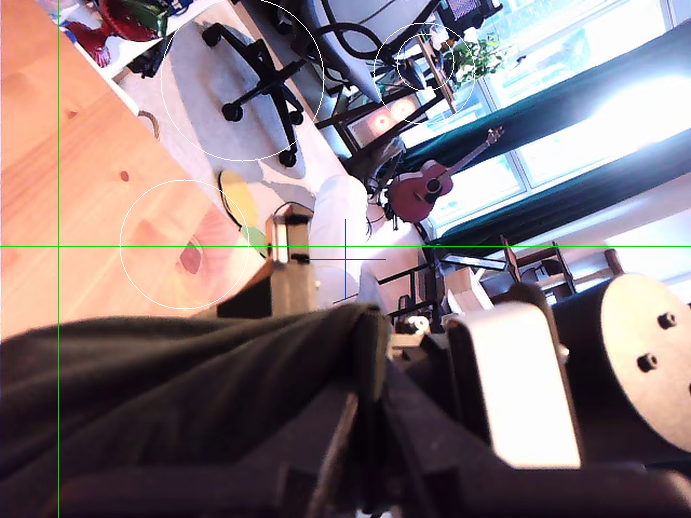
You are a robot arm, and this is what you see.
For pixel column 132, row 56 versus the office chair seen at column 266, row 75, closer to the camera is pixel column 132, row 56.
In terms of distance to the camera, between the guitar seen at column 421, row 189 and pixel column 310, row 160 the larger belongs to the guitar seen at column 421, row 189.
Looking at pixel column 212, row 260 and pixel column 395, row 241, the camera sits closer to pixel column 212, row 260.
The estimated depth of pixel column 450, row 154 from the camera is 4.4 m.
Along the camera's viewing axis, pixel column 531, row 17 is 4.1 m out.
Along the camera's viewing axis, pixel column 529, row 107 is 4.2 m out.
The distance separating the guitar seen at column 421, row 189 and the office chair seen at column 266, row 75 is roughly 2.0 m.
